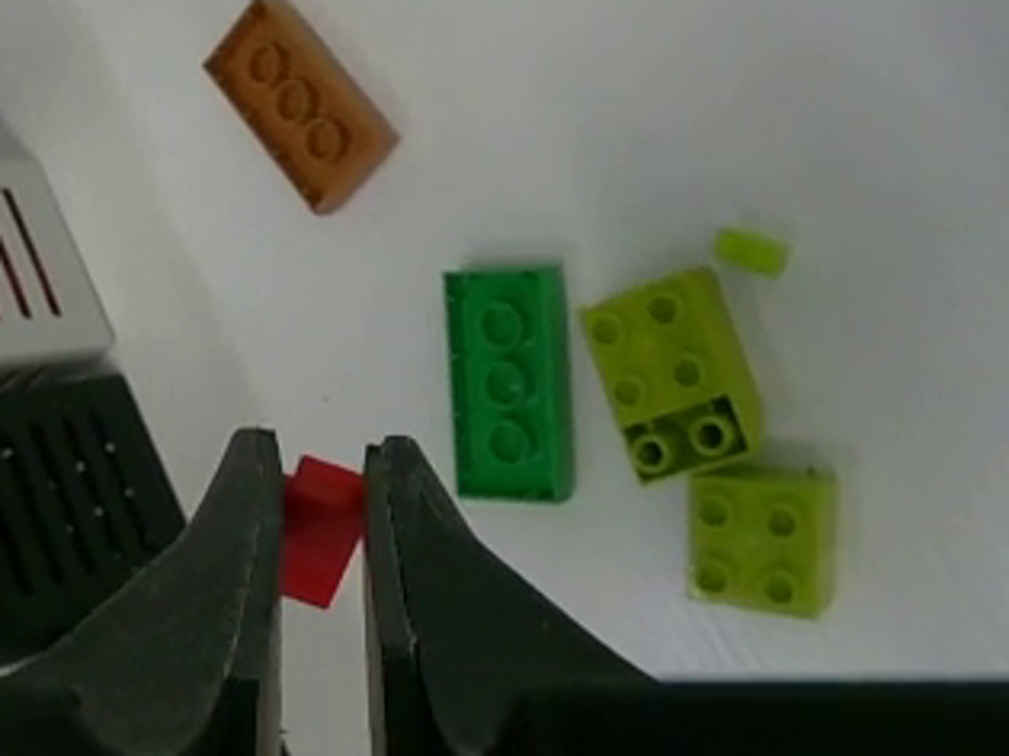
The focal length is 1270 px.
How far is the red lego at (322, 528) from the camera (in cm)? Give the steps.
Real size ≈ 1.7 cm
Edges: (318, 607), (327, 463)
Size in pixels = √((327 - 318)² + (607 - 463)²) = 144 px
Distance = focal length · real size / size in pixels = 1270 · 1.7 / 144 = 15.0 cm
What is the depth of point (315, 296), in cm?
38.9
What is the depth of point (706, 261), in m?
0.322
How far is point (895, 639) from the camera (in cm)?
30.2
